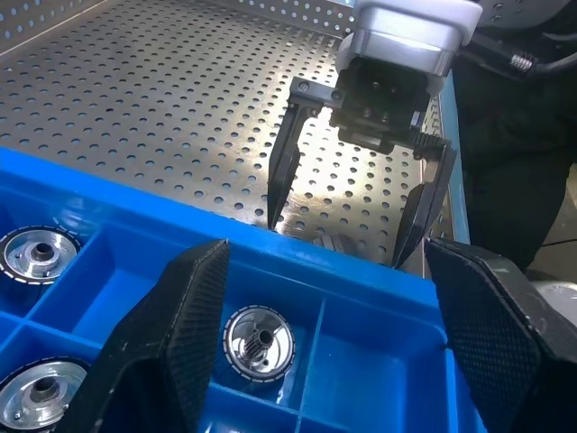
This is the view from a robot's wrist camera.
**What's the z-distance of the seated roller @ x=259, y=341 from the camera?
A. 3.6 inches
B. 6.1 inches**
B.

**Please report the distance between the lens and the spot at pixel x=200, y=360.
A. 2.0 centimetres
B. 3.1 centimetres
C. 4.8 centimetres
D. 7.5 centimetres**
D.

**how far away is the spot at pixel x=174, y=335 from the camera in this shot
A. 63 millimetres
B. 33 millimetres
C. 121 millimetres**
A.

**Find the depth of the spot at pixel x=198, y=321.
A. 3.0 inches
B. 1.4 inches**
A.

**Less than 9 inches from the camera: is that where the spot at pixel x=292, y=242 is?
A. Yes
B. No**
A.

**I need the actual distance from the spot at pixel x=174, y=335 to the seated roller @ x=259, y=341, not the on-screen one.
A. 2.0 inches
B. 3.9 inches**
B.

